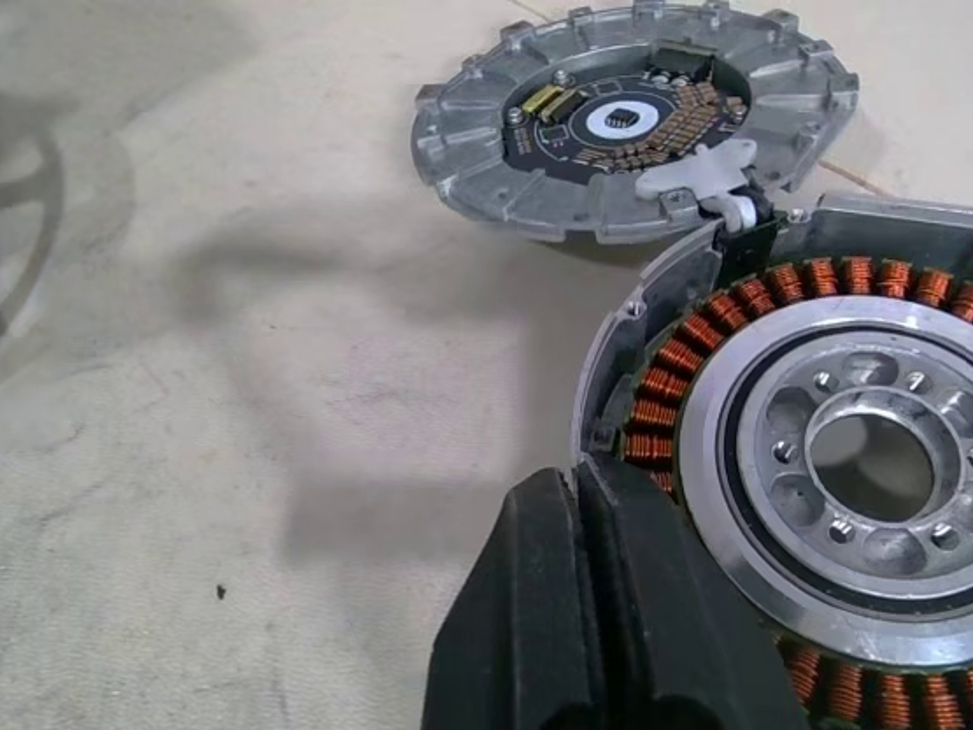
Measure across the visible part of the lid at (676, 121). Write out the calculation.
True size ≈ 9.3 cm
Edge pixels: (416, 121), (845, 121)
Size in pixels = 845 - 416 = 429 px
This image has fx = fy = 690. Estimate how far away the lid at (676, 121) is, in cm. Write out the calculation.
Depth = focal length * true size / size in pixels = 690 * 9.3 / 429 = 15.0 cm
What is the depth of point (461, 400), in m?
0.140
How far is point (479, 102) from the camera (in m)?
0.160
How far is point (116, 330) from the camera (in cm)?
15.5
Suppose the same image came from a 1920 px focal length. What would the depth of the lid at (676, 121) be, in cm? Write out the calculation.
Depth = focal length * true size / size in pixels = 1920 * 9.3 / 429 = 41.6 cm
